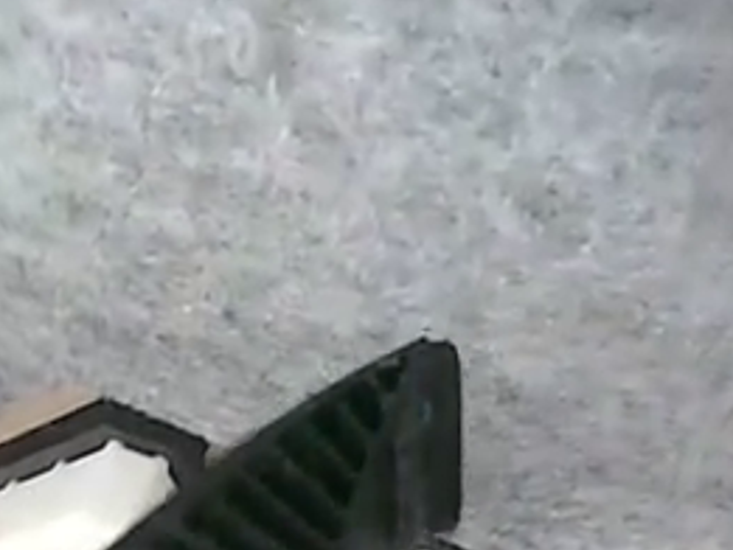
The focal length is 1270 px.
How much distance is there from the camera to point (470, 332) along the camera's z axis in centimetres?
18.1

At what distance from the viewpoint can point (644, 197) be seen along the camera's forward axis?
5.94 inches

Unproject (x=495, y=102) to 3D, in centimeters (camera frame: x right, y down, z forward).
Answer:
(1.5, -2.0, 14.6)

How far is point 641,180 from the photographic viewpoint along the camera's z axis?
0.149m

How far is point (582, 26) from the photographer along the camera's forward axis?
134 millimetres

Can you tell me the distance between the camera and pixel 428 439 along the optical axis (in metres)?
0.120

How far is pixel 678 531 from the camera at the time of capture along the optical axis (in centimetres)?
20.6

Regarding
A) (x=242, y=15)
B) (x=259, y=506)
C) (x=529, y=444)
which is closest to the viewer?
(x=259, y=506)

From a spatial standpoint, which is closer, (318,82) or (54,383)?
(318,82)

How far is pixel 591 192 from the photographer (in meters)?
0.153

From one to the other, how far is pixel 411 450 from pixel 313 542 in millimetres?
18

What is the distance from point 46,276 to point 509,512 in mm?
83

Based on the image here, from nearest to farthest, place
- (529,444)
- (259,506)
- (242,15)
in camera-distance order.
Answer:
(259,506) < (242,15) < (529,444)

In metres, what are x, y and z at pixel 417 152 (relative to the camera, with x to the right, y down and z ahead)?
(0.006, -0.015, 0.156)

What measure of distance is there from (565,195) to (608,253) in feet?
0.037

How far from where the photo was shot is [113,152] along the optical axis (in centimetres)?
17.2

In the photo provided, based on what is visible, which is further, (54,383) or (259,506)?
(54,383)

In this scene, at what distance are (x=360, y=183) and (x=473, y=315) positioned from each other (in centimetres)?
2.7

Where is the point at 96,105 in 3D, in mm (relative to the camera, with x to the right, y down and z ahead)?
(-34, -22, 166)

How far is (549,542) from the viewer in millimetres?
219

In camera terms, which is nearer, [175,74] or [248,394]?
[175,74]

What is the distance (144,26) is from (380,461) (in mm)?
65

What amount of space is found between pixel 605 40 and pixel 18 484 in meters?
0.143
